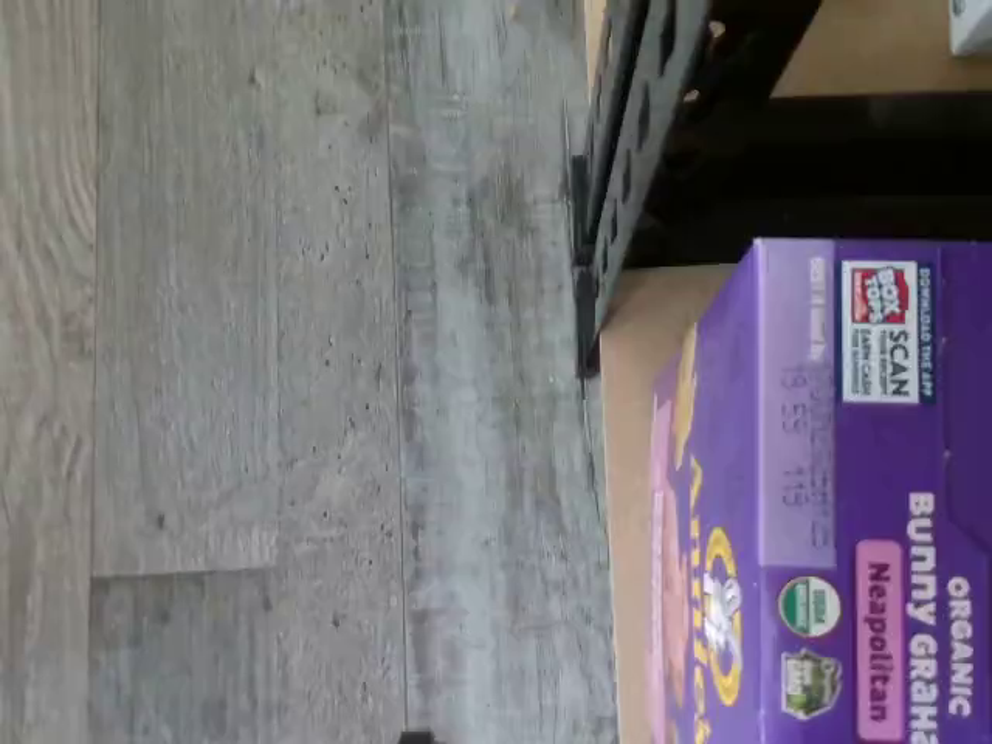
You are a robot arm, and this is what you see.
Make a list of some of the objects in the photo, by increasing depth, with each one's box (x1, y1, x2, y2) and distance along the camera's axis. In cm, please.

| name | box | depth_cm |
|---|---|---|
| purple cracker box | [648, 240, 992, 744] | 15.9 |
| black metal shelf | [572, 0, 992, 375] | 28.2 |

